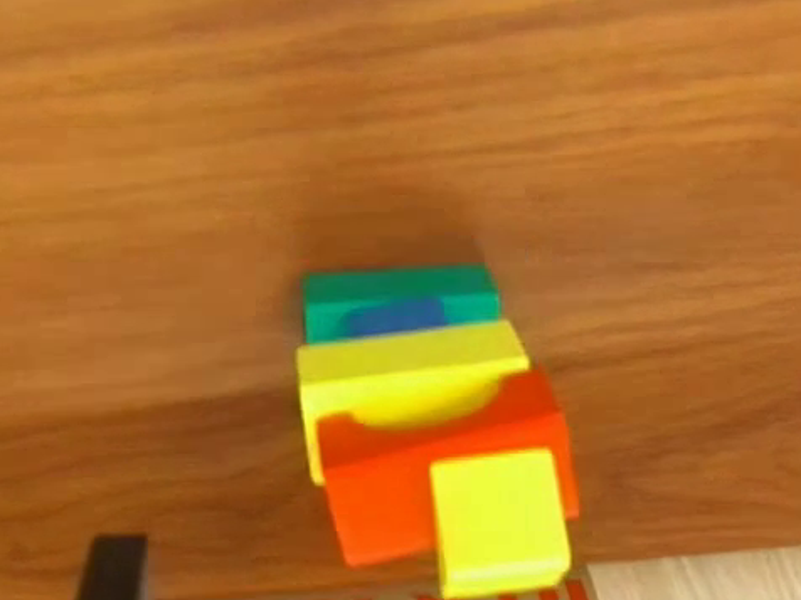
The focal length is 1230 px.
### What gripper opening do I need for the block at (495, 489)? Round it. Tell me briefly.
3 centimeters, roughly.

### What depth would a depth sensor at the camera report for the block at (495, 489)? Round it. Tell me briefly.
Close to 31 centimeters.

